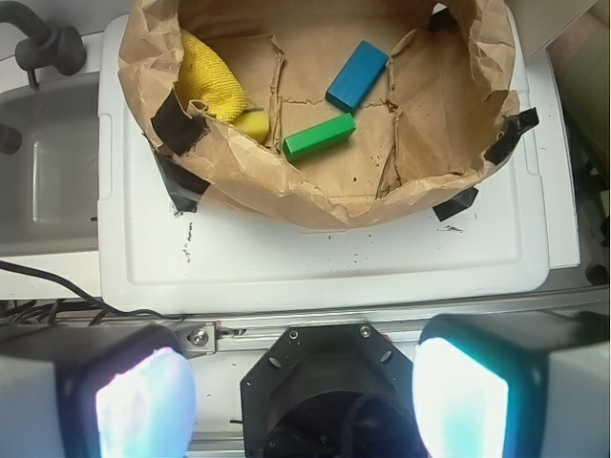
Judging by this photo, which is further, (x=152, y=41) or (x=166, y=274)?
(x=166, y=274)

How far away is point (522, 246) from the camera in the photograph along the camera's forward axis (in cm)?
28.3

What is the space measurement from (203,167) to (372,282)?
17.7 centimetres

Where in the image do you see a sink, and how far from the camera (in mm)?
(48, 181), 307 mm

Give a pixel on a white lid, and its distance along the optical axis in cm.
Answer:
(315, 259), 28.3 cm

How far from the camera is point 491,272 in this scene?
0.920 ft

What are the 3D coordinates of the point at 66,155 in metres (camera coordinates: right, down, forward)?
(-0.229, -0.081, 0.308)

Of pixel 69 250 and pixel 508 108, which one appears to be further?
pixel 69 250

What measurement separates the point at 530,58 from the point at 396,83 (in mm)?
145

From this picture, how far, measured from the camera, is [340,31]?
0.290m

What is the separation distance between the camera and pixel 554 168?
287 mm

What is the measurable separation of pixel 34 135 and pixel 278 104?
0.850 ft

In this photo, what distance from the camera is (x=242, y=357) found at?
0.283 m

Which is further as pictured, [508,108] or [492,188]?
[492,188]

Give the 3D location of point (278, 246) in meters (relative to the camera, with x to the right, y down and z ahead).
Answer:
(-0.011, 0.012, 0.283)

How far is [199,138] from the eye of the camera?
0.182 meters

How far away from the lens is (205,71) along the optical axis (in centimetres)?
22.3

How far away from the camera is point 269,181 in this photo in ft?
0.560

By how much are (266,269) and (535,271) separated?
25.0cm
